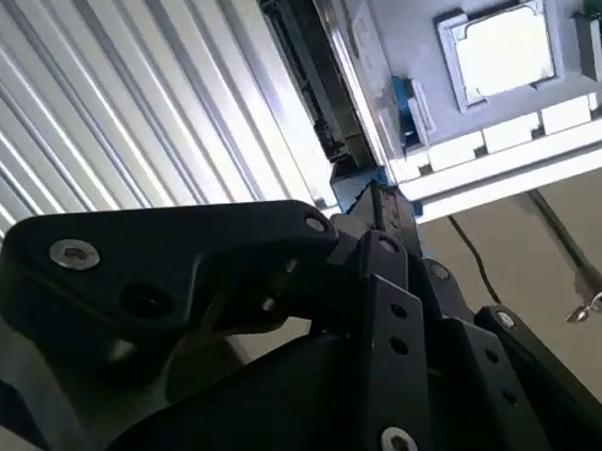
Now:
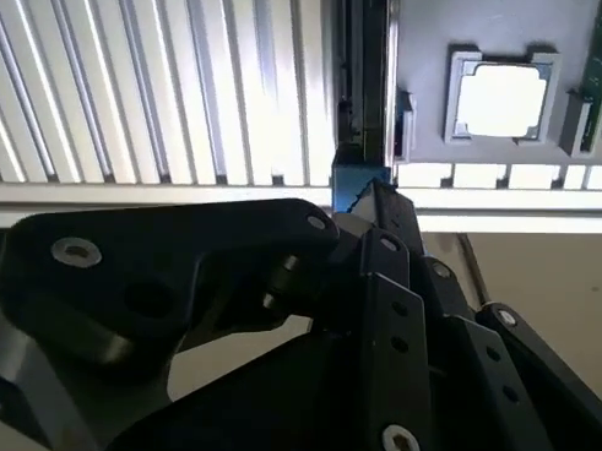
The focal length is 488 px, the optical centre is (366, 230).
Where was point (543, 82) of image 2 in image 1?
[541, 17]
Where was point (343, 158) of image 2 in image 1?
[341, 171]
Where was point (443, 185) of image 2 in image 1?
[478, 155]
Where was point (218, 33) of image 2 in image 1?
[220, 90]
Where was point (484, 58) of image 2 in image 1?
[471, 17]
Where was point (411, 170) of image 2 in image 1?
[440, 152]
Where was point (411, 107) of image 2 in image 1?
[414, 92]
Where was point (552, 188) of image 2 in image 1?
[593, 118]
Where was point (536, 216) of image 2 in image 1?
[586, 152]
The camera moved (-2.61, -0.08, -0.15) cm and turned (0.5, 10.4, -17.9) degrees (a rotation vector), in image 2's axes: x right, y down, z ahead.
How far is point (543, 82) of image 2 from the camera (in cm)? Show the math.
Match in image 1: (541, 17)
Lens distortion: small
Without the rotation = (541, 17) rotated by (-0.5, -10.4, 17.9) degrees = (499, 81)
Parallax in x = 499 - 543 = -44 px
Pixels from centre = 499 - 366 = 133 px
Depth = (focal length * move right - pixels from centre * move ahead) / parallax = (488 * (-2.61) - 133 * (-0.15)) / (-44) = (-1273.68 - (-19.95)) / (-44) = -1253.73 / (-44) = 28.5 cm
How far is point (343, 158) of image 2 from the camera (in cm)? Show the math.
Match in image 1: (341, 171)
Lens distortion: small
Without the rotation = (341, 171) rotated by (-0.5, -10.4, 17.9) degrees = (271, 155)
Parallax in x = 271 - 343 = -72 px
Pixels from centre = 271 - 366 = -95 px
Depth = (focal length * move right - pixels from centre * move ahead) / parallax = (488 * (-2.61) - (-95) * (-0.15)) / (-72) = (-1273.68 - 14.25) / (-72) = -1287.93 / (-72) = 17.9 cm
